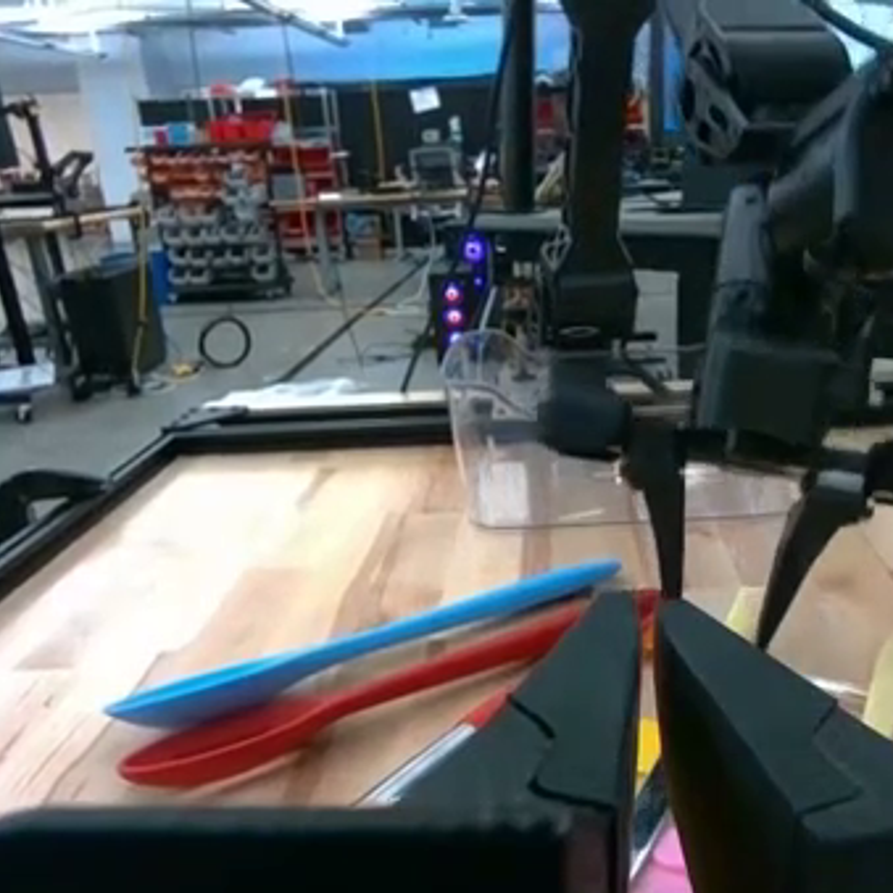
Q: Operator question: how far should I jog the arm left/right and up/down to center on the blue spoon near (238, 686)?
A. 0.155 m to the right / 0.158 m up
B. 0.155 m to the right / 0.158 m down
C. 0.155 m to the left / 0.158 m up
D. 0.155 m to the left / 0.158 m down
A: D. 0.155 m to the left / 0.158 m down
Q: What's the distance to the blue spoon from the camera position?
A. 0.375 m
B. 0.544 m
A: A. 0.375 m
